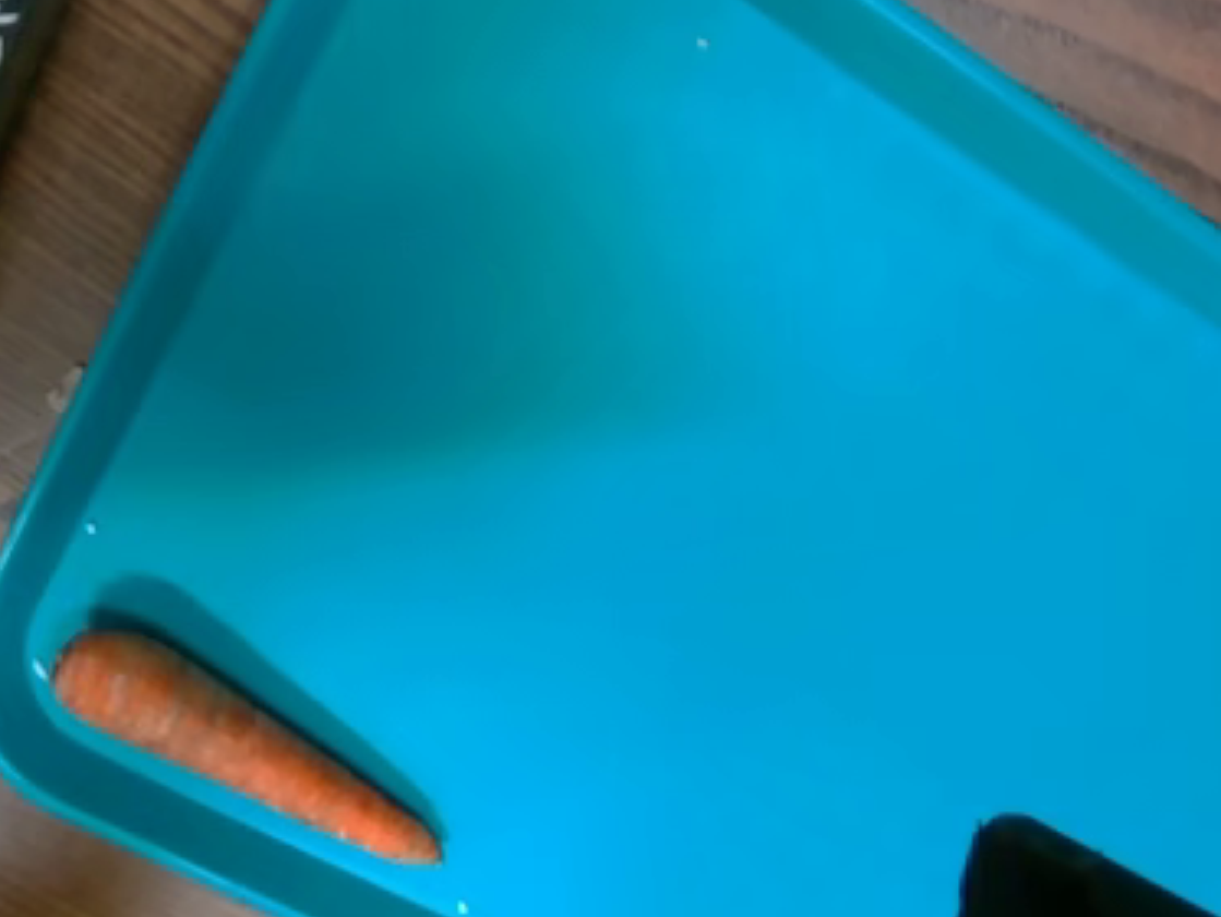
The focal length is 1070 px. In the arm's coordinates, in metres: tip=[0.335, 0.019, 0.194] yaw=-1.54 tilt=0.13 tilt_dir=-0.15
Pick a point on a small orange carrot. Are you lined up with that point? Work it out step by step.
Small orange carrot: at (139, 692)
Spot straight below the gripper: (438, 365)
Gap right in the image ≈ -0.081 m
Gap up in the image ≈ -0.085 m
Image right, in the arm's axes = (cos(yaw), sin(yaw)) = (cos(-1.54), sin(-1.54)) = (0.031, -1.000)
Image up, in the arm's axes = (-sin(yaw), cos(yaw)) = (1.000, 0.031)
Move = gap right * image right + gap up * image up = -0.081 * (0.031, -1.000) + (-0.085) * (1.000, 0.031) = (-0.088, 0.078) m
Target = tip + move = (0.335, 0.019) + (-0.088, 0.078) = (0.247, 0.097) m
Distance to move = sqrt((-0.088)^2 + 0.078^2) = 0.118 m
Lined up (within 0.02 m)? 0.118 >= 0.02, so no
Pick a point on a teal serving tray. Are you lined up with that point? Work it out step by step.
Teal serving tray: at (705, 440)
Spot straight below the gripper: (438, 365)
Gap right in the image ≈ 0.072 m
Gap up in the image ≈ -0.020 m
Image right, in the arm's axes = (cos(yaw), sin(yaw)) = (cos(-1.54), sin(-1.54)) = (0.031, -1.000)
Image up, in the arm's axes = (-sin(yaw), cos(yaw)) = (1.000, 0.031)
Move = gap right * image right + gap up * image up = 0.072 * (0.031, -1.000) + (-0.020) * (1.000, 0.031) = (-0.018, -0.073) m
Target = tip + move = (0.335, 0.019) + (-0.018, -0.073) = (0.317, -0.054) m
Distance to move = sqrt((-0.018)^2 + (-0.073)^2) = 0.075 m
Lined up (within 0.02 m)? 0.075 >= 0.02, so no
